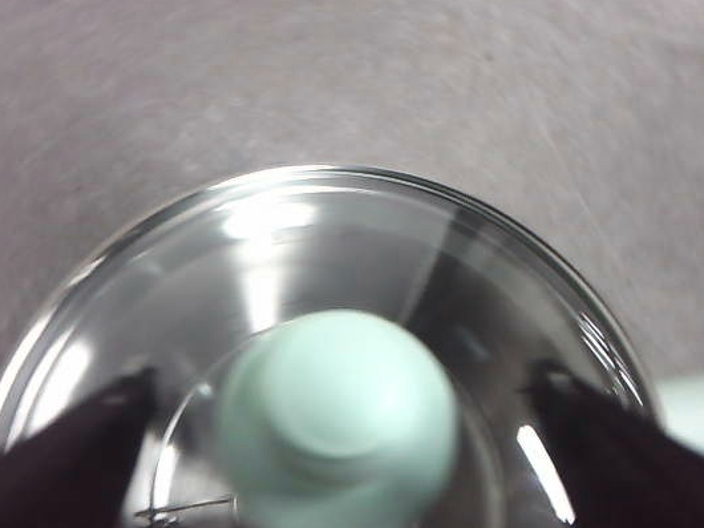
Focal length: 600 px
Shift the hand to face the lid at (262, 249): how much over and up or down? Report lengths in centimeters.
Just 2.5 cm left and 0.6 cm up.
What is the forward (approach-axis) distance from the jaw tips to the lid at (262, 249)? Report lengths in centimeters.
About 5.9 cm along the axis.
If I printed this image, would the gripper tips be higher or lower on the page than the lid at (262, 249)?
The gripper tips are lower in the image.
